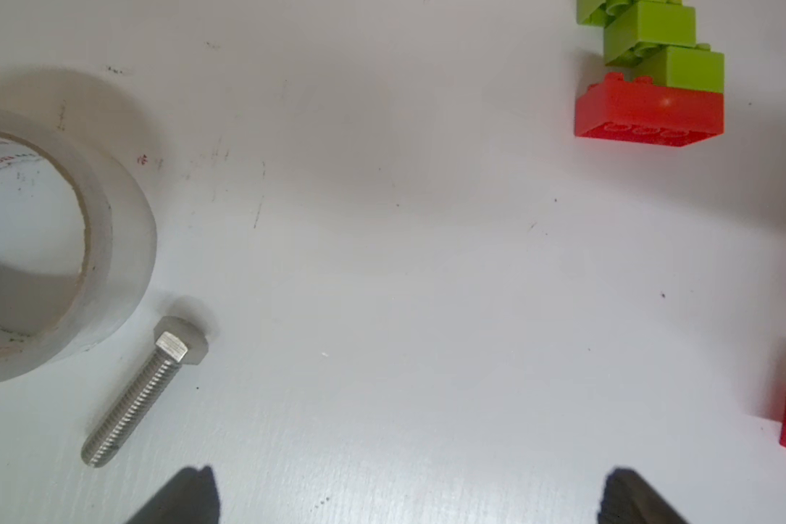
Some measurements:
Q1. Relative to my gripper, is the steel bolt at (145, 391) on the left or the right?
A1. I'm going with left.

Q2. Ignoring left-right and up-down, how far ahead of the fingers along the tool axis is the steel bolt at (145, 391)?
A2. 94 mm more.

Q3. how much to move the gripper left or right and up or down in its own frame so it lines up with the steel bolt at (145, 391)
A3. The gripper should go 114 mm left and 69 mm down.

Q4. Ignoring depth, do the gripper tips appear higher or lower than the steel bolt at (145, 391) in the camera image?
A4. In the camera image, the gripper tips appear lower than the steel bolt at (145, 391).

